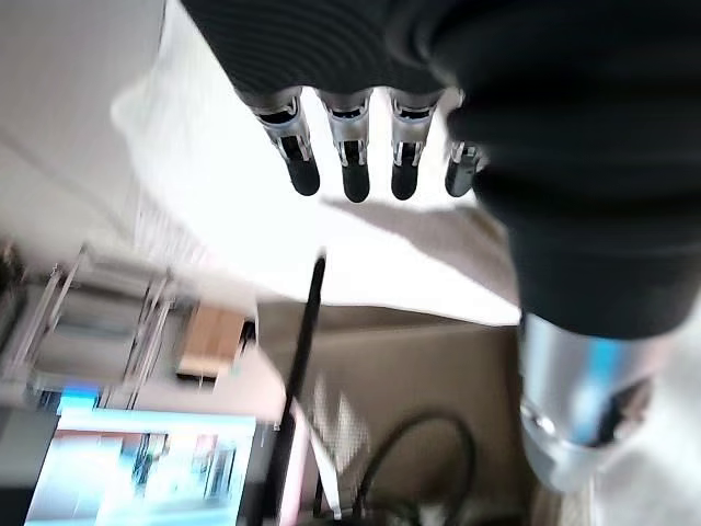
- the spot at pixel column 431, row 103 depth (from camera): 13 cm.
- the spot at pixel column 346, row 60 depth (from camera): 8 cm.
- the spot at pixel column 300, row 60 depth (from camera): 8 cm.
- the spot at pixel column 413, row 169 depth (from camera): 18 cm.
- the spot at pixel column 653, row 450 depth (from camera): 25 cm.
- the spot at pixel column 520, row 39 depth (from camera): 5 cm.
